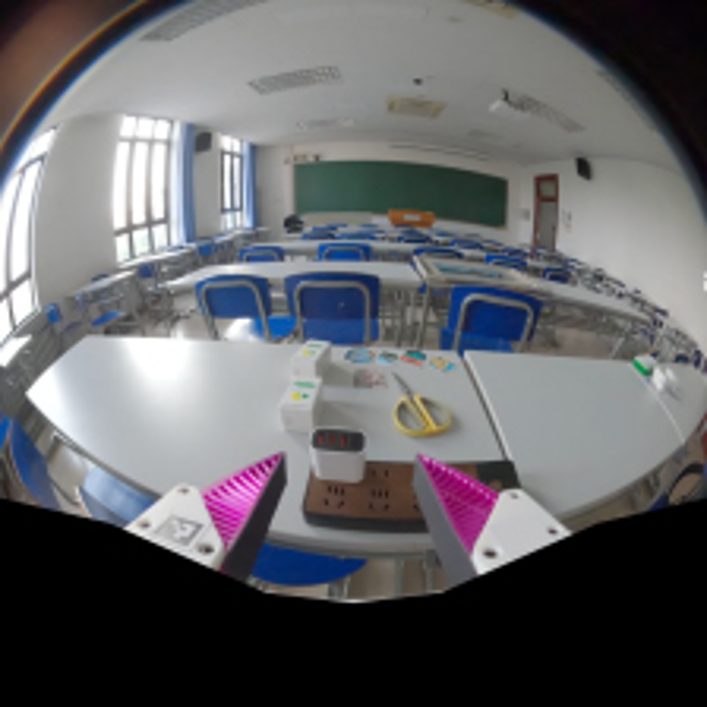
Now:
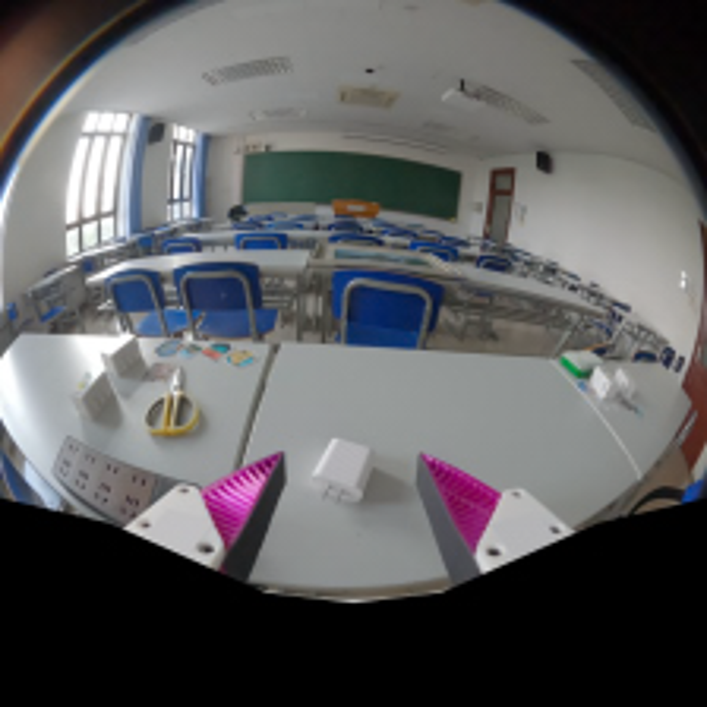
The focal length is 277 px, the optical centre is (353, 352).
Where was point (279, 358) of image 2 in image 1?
[472, 364]
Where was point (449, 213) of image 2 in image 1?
[498, 220]
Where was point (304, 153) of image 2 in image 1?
[354, 162]
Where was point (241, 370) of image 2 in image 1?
[449, 375]
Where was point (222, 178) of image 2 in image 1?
[273, 188]
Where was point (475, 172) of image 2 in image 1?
[519, 178]
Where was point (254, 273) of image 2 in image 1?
[374, 284]
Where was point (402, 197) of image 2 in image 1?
[453, 205]
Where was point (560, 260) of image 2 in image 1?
[605, 266]
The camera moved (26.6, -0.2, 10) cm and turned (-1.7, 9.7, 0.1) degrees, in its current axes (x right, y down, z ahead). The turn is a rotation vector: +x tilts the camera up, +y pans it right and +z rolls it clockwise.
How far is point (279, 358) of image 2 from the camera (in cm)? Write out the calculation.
Same point in image 1: (472, 364)
Lens distortion: too large to triangulate
Estimated depth ≈ 43.8 cm
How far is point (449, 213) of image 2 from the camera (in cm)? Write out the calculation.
Same point in image 1: (498, 220)
Lens distortion: too large to triangulate
Estimated depth ≈ 659.1 cm
